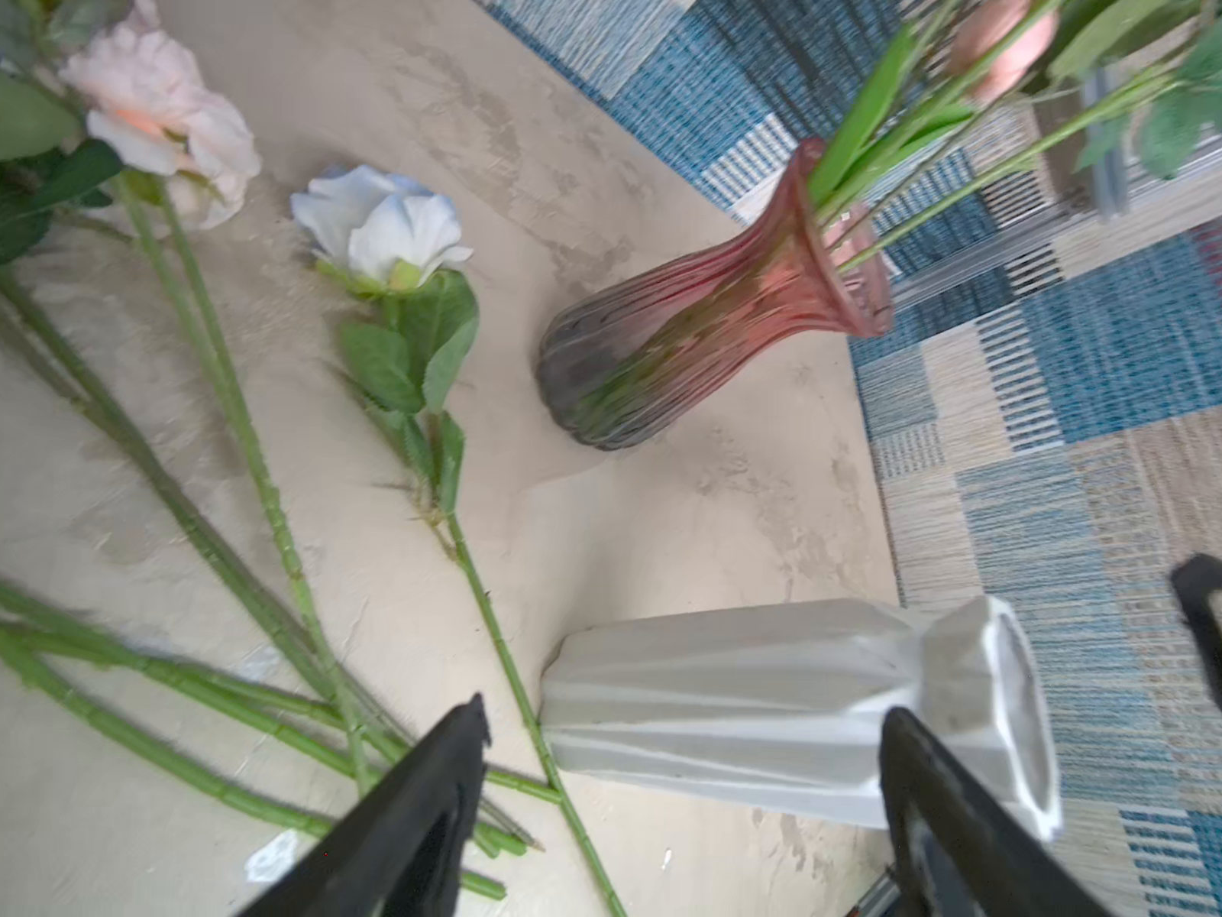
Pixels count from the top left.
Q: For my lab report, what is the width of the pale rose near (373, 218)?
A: Around 6.6 cm, I'd say.
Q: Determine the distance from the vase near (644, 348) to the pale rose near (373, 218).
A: The distance is about 14.6 cm.
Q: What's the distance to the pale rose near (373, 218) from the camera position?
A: About 24.5 cm.
